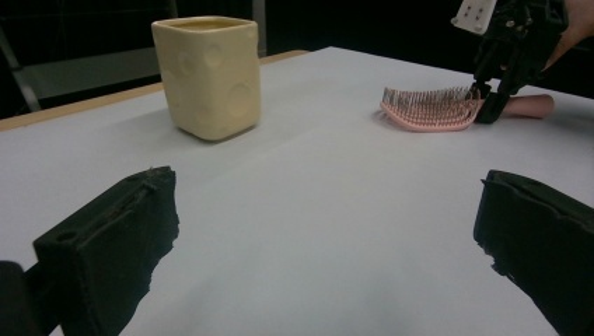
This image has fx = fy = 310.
With zero at the image's left edge, would a horizontal ruler reading at the cream square cup at (205, 45) exceed one at the pink hairbrush at (440, 109)? Answer: No.
Which way, right or left in the camera's view, would the pink hairbrush at (440, 109) move if kicked on the side turned toward the cream square cup at (205, 45)? Answer: Right.
